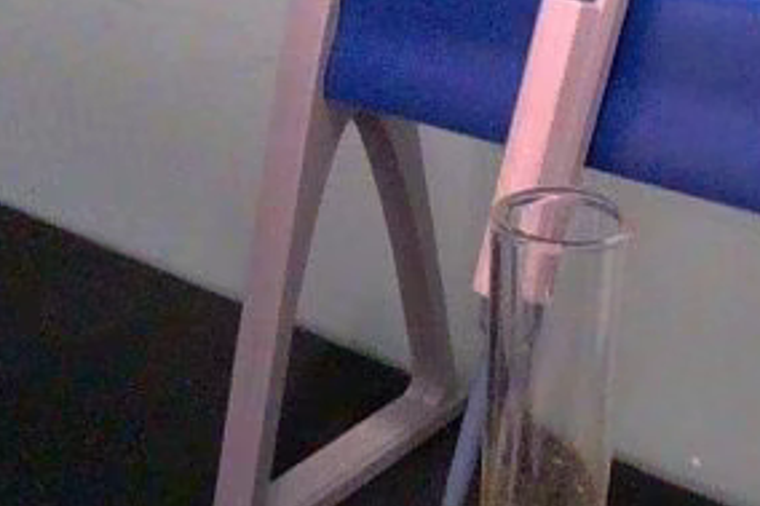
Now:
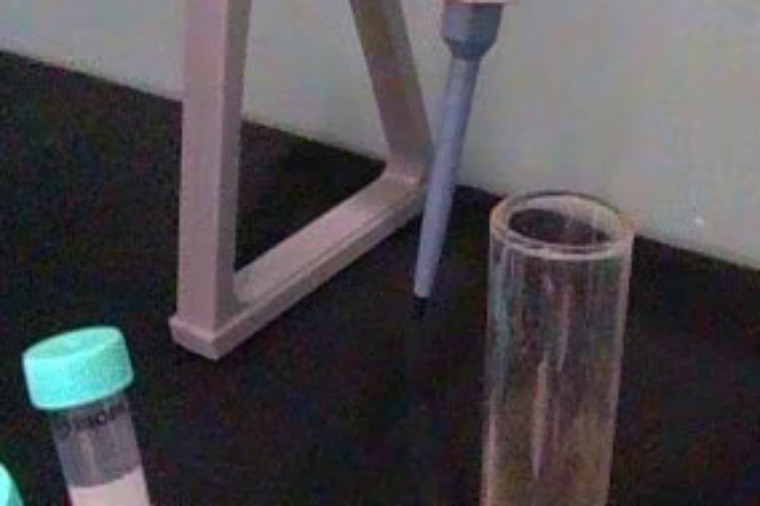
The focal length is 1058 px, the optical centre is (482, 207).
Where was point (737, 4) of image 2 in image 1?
[740, 275]
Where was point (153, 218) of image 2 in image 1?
[192, 417]
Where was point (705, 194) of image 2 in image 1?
[704, 438]
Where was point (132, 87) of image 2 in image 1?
[177, 276]
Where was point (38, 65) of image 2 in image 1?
[91, 246]
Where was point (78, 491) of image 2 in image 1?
out of view
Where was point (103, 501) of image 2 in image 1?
out of view
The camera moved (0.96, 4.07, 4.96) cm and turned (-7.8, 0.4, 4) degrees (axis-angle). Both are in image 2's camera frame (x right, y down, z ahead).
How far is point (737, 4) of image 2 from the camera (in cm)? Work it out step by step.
Same point in image 1: (740, 275)
Lens distortion: small
Without the rotation = (740, 275) rotated by (7.8, -0.4, -4) degrees = (732, 113)
Shift in y = 113 - 4 = 109 px
Pixels from centre = 113 - 207 = -94 px
Depth = (focal length * move down - pixels from centre * move ahead) / shift = (1058 * 4.07 - (-94) * 4.96) / 109 = (4306.06 - (-466.24)) / 109 = 4772.3 / 109 = 43.8 cm
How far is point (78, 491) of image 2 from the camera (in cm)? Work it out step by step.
Same point in image 1: out of view, so can't triangulate
Depth by eye: about 22.8 cm
